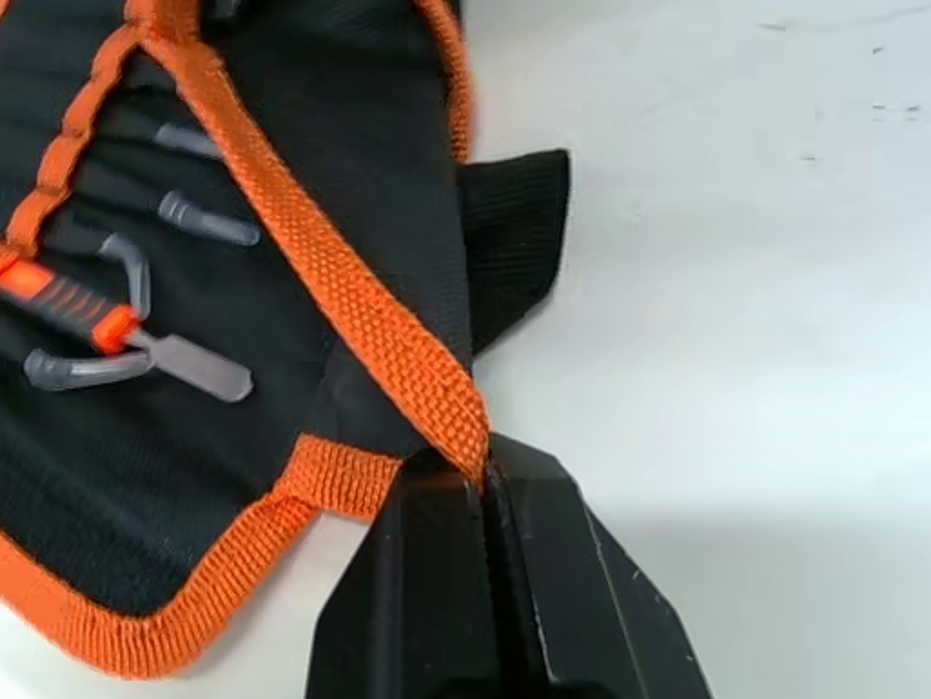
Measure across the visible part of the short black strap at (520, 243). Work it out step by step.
Physical span ≈ 2.8 cm
Edge pixels: (513, 158), (526, 316)
Span in the image = √((526 - 513)² + (316 - 158)²) = 159 px
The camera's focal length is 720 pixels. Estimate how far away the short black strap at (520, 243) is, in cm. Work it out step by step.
Distance = focal length · physical span / span in the image = 720 · 2.8 / 159 = 12.7 cm
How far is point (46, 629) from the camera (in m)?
0.126
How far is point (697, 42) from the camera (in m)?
0.126
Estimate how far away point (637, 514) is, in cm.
10.6
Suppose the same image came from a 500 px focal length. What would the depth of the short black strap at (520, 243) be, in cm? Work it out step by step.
Distance = focal length · physical span / span in the image = 500 · 2.8 / 159 = 8.8 cm
